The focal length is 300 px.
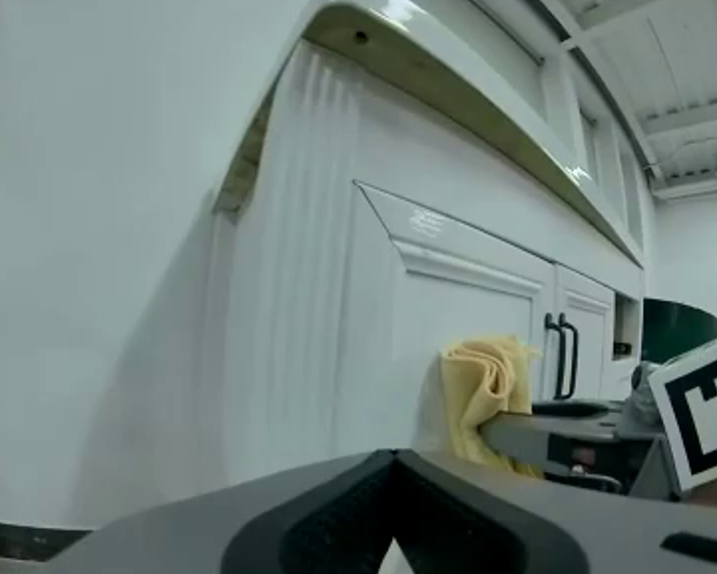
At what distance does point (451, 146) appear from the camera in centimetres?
23.5

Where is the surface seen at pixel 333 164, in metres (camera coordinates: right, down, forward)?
(-0.016, -0.075, 0.178)

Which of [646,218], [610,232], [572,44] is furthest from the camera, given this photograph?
[646,218]

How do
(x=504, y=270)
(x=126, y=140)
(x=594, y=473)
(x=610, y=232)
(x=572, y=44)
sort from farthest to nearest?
(x=572, y=44), (x=126, y=140), (x=610, y=232), (x=504, y=270), (x=594, y=473)

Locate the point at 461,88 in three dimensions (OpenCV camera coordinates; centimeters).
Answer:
(7.6, -15.6, 20.2)

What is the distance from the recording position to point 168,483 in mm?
493

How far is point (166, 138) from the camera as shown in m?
0.539

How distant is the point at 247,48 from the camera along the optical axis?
62.2 centimetres

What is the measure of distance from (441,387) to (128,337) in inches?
22.24

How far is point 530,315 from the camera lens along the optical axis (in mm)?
300

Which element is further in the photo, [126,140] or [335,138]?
[126,140]

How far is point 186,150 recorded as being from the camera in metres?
0.559

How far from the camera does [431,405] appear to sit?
21.5 cm

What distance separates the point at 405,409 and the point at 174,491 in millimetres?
604

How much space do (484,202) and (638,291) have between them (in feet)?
2.447

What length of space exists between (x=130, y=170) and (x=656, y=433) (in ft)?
2.603

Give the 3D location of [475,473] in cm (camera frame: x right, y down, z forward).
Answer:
(3.7, 6.2, 8.4)

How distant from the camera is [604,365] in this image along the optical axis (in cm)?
44.5

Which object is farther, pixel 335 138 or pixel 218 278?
pixel 218 278

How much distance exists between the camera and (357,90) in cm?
18.7

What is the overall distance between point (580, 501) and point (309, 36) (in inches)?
10.38

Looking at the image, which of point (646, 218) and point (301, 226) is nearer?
point (301, 226)

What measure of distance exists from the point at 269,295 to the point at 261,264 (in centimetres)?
1.7
